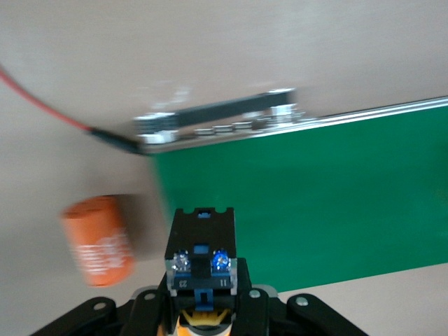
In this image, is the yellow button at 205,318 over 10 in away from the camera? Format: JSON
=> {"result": false}
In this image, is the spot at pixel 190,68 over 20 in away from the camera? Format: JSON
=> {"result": false}
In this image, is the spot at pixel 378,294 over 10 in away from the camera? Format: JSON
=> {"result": true}
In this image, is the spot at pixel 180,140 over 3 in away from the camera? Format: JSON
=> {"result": true}
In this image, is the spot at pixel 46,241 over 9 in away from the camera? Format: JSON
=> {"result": true}
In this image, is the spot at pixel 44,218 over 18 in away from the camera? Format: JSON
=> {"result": false}
